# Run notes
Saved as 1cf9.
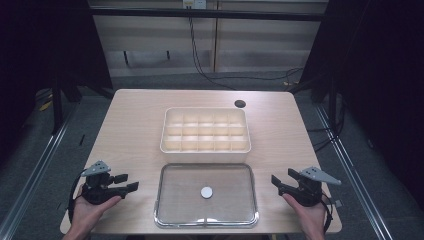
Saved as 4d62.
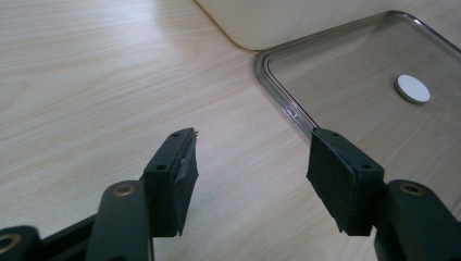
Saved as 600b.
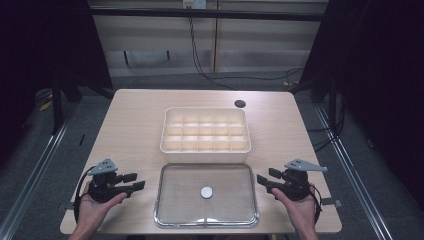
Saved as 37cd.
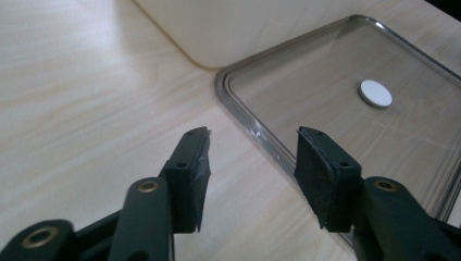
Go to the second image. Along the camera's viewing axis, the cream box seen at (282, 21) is 19.4 centimetres out.
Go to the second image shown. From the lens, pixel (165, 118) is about 15.9 centimetres away.
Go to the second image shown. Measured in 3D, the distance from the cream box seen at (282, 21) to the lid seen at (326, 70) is 6.8 centimetres.
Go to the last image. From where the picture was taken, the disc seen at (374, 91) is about 24.3 centimetres away.
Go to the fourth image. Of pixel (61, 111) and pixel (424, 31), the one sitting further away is pixel (424, 31).
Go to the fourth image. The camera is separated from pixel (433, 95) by 28.0 centimetres.
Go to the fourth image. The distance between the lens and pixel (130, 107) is 17.3 centimetres.
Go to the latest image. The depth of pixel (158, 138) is 16.4 centimetres.
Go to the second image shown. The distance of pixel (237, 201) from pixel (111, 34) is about 16.1 centimetres.
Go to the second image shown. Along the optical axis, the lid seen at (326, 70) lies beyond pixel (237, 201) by 8.7 centimetres.
